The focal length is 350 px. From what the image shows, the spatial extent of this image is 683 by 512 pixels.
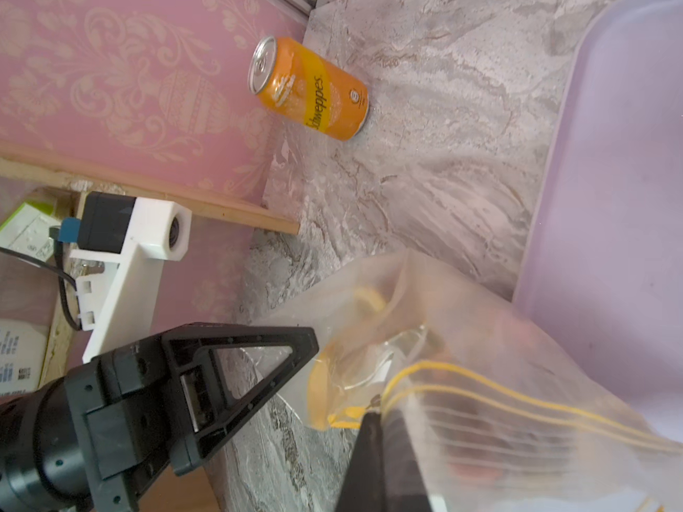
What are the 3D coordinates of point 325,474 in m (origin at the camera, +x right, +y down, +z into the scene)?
(-0.014, 0.199, 0.366)

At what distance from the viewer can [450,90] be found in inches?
11.62

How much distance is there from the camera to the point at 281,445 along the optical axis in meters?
0.433

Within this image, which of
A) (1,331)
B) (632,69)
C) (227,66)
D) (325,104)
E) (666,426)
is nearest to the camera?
(666,426)

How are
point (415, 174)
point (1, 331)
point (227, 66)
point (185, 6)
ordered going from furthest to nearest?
point (227, 66) → point (185, 6) → point (1, 331) → point (415, 174)

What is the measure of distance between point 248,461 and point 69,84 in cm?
49.5

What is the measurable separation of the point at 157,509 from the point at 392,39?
0.620m

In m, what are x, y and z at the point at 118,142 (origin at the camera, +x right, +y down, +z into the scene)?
(-0.299, -0.145, 0.503)

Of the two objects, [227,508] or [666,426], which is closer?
[666,426]

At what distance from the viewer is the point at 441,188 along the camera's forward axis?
291 mm

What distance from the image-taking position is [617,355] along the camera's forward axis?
18.1cm

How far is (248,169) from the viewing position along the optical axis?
60.3 cm

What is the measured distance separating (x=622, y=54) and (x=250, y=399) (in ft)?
0.948

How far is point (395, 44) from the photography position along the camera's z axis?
14.15 inches

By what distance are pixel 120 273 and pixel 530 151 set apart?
0.862 ft

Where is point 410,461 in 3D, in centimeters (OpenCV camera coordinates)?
(1.5, 4.1, 7.8)

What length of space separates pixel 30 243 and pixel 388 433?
1.360ft

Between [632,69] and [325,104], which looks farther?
[325,104]

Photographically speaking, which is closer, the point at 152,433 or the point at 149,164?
the point at 152,433

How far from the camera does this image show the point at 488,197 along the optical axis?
0.255 meters

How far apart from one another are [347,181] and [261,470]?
0.343 metres

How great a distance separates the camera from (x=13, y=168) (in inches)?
12.05

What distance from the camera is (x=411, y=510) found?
66mm
